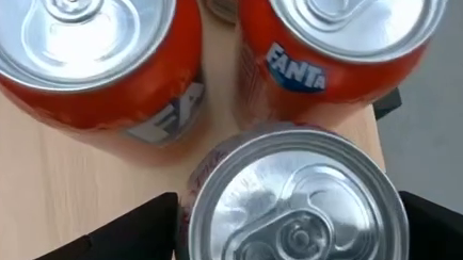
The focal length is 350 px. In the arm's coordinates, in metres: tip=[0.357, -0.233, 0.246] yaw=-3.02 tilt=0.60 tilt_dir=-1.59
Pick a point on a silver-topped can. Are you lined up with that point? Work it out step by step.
Silver-topped can: at (298, 233)
Spot straight below the gripper: (289, 203)
Error right in the picture: about -0.003 m
Error up in the picture: about -0.009 m
Picture right, in the arm's axes = (cos(yaw), sin(yaw)) = (cos(-3.02), sin(-3.02)) = (-0.993, -0.121)
Picture up, in the arm's axes = (-sin(yaw), cos(yaw)) = (0.121, -0.993)
Move = error right * picture right + error up * picture up = -0.003 * (-0.993, -0.121) + (-0.009) * (0.121, -0.993) = (0.002, 0.009) m
New position = tip + move = (0.357, -0.233) + (0.002, 0.009) = (0.359, -0.224) m
Length of the move = sqrt(0.002^2 + 0.009^2) = 0.009 m
Lined up (within 0.02 m)? 0.009 < 0.02, so yes
